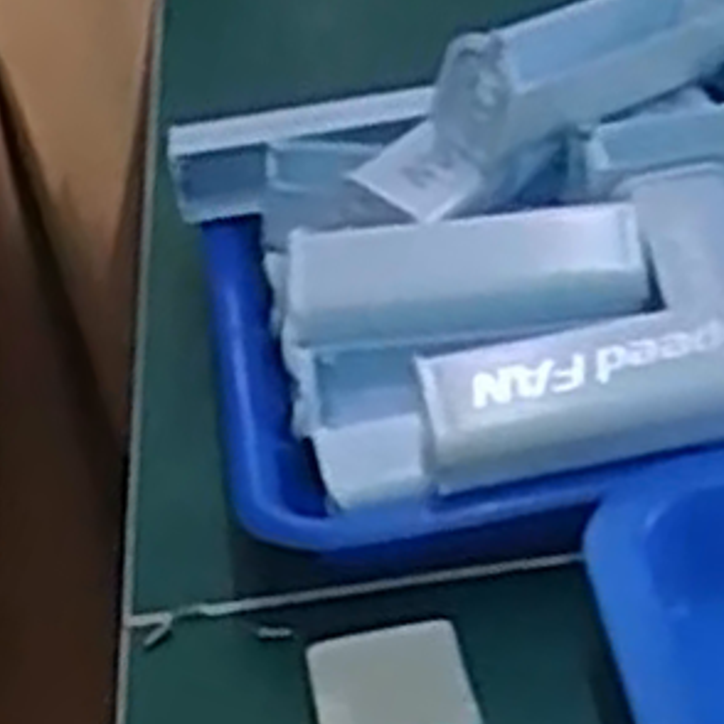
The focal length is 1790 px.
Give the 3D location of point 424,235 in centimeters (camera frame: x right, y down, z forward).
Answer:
(1.9, -3.8, 55.0)

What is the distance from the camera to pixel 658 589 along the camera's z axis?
45.8cm

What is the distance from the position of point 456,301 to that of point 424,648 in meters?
0.127

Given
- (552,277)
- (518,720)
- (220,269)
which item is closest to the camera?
(518,720)

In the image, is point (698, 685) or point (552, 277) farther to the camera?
point (552, 277)

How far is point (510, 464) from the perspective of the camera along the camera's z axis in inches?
18.39

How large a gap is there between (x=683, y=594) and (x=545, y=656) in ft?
0.128

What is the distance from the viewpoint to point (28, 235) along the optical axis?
25.31 inches

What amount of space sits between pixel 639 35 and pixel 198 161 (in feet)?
0.517

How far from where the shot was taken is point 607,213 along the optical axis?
21.38 inches

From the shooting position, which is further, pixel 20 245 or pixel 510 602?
pixel 20 245

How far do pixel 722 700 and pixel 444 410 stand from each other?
0.342 feet

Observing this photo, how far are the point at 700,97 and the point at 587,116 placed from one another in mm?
56

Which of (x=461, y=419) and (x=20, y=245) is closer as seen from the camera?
(x=461, y=419)

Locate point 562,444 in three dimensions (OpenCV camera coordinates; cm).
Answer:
(5.2, 2.1, 46.4)

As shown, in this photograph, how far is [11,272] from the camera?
658 mm

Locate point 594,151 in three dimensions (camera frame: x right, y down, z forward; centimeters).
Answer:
(7.4, -6.6, 57.9)

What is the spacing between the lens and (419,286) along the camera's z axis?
545mm

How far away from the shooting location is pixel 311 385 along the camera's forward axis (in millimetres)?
530

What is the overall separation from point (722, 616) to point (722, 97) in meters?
0.215

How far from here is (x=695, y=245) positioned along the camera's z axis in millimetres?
581

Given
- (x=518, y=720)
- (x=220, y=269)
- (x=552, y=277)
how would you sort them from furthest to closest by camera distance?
(x=220, y=269)
(x=552, y=277)
(x=518, y=720)

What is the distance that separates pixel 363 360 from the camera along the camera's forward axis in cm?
53.4
